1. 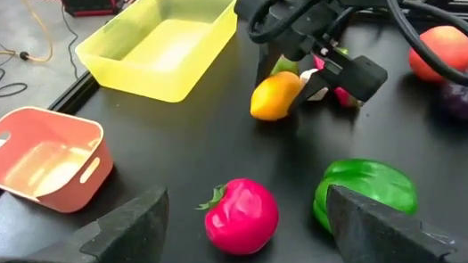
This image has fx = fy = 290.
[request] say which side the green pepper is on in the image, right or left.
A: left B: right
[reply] B
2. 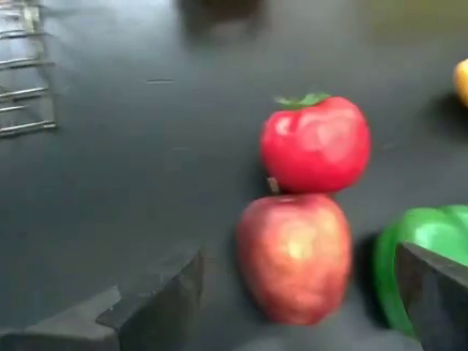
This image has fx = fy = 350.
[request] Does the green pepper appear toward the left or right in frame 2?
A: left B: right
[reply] B
